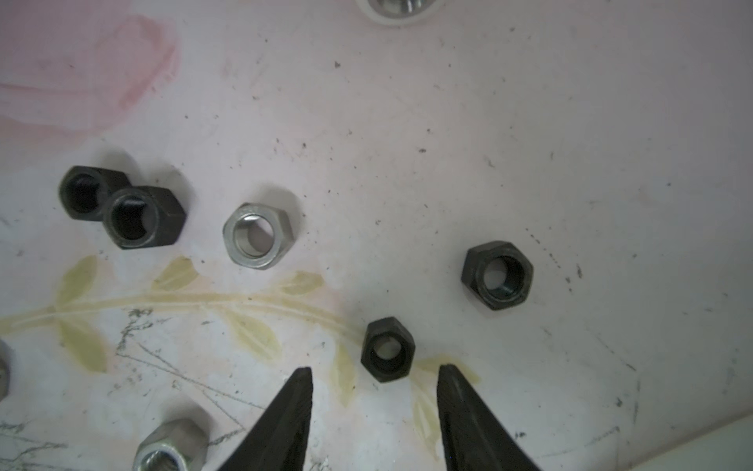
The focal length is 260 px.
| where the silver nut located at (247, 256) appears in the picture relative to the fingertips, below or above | above |
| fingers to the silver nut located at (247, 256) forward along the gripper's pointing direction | 3.0 centimetres |
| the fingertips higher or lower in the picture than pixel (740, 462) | higher |
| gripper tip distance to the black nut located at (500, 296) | 6.0 centimetres |
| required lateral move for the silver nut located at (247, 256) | left |
